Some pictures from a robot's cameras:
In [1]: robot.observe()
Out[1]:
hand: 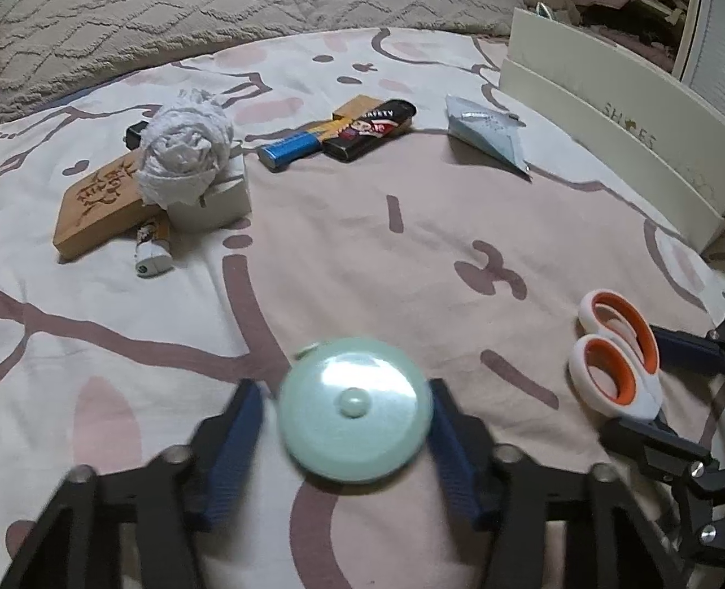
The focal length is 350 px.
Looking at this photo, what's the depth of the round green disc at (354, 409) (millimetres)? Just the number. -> 99
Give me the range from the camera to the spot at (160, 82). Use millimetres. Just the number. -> 295
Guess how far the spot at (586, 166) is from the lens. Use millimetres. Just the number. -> 239
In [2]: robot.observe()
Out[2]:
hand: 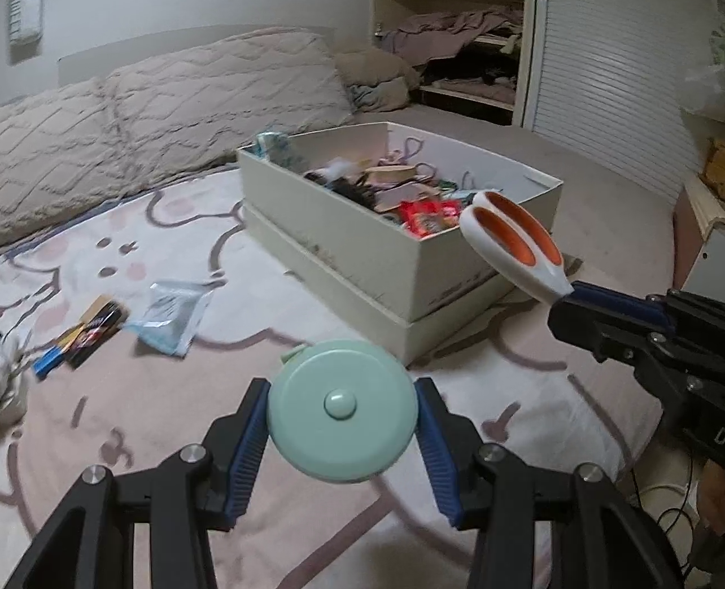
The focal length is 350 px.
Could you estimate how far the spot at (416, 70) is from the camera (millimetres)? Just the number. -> 1322
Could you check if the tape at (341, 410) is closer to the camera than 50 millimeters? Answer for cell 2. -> No.
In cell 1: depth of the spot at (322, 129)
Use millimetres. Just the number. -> 223
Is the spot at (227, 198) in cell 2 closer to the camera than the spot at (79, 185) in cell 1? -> No.
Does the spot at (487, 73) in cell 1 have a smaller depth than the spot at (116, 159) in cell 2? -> Yes.
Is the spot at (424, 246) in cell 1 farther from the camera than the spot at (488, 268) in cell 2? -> No.
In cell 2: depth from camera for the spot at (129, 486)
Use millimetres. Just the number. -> 62
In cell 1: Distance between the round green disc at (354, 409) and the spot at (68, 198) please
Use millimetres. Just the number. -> 213
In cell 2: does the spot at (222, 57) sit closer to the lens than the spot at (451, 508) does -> No.
